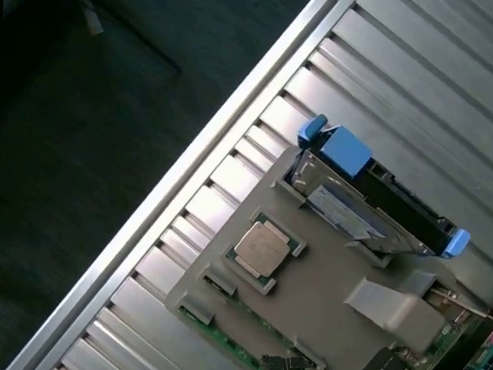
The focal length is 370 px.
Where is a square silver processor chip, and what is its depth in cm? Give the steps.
Location: (262, 249)
Endpoints: (246, 233), (281, 263)
Apparent span = sqrt((281 - 246)^2 + (263 - 233)^2) = 46 px
True span ≈ 4.4 cm
Depth = focal length * true span / apparent span = 370 * 4.4 / 46 = 35.4 cm
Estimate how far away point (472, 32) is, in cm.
38.6
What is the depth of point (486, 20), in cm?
38.7
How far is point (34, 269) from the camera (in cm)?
119.4
